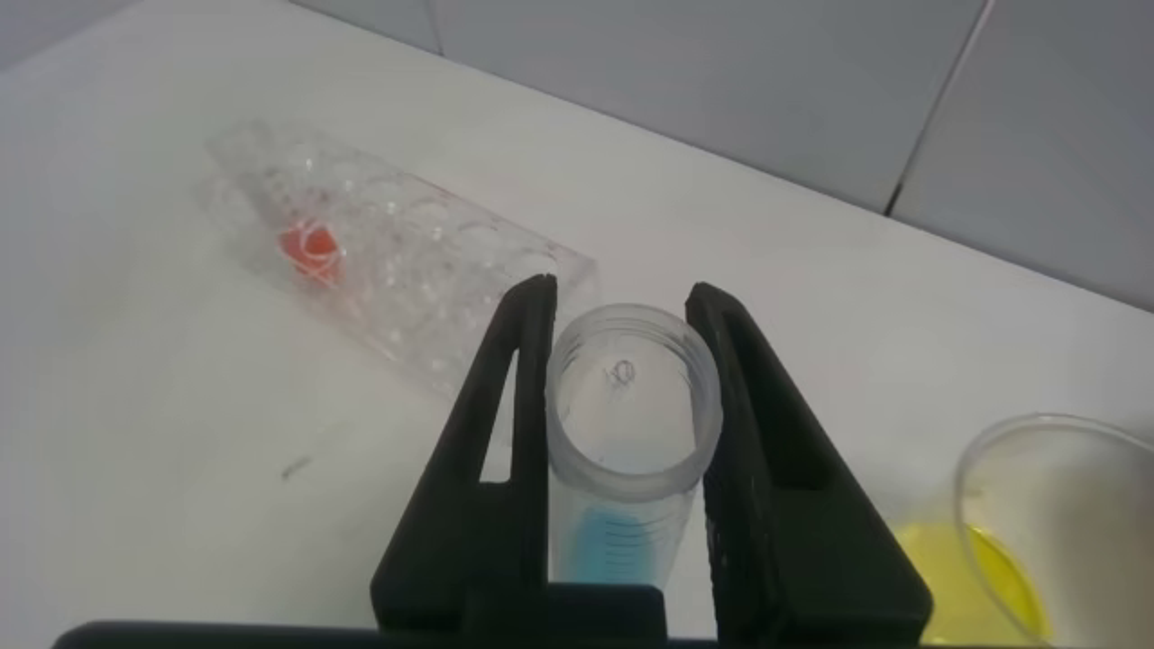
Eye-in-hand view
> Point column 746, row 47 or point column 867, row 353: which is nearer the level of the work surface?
point column 867, row 353
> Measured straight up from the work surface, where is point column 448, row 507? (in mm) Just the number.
216
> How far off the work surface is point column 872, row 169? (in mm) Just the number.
32
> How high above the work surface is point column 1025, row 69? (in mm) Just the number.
112
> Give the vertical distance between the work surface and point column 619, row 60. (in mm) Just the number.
53
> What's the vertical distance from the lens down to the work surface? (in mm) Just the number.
289
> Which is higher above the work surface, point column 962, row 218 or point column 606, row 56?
point column 606, row 56
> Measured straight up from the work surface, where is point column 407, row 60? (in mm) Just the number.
0
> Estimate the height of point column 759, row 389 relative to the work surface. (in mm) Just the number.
203
